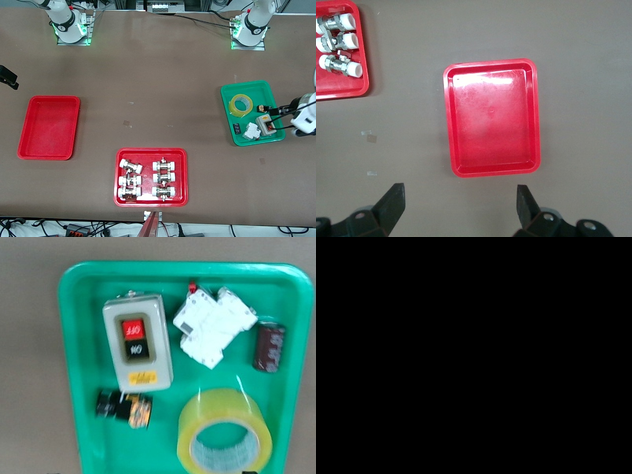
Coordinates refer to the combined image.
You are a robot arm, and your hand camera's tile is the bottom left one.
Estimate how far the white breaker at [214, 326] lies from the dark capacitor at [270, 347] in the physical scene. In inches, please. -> 2.6 inches
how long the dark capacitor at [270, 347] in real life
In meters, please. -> 0.055 meters
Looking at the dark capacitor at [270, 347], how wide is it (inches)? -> 1.0 inches
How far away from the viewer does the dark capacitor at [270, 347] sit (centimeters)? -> 32.7 centimeters
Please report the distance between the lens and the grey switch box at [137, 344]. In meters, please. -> 0.306 meters
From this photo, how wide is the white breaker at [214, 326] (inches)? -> 3.0 inches
